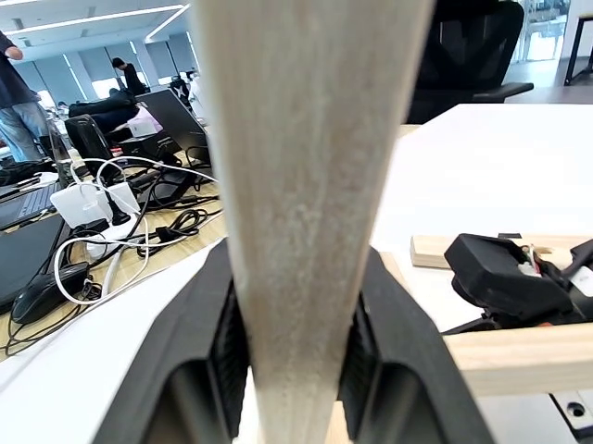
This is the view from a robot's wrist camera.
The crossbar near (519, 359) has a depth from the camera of 10.4 cm.
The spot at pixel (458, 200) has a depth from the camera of 40.2 cm.
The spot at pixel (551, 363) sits 10.3 cm from the camera.
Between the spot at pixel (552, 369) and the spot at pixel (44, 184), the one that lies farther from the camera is the spot at pixel (44, 184).
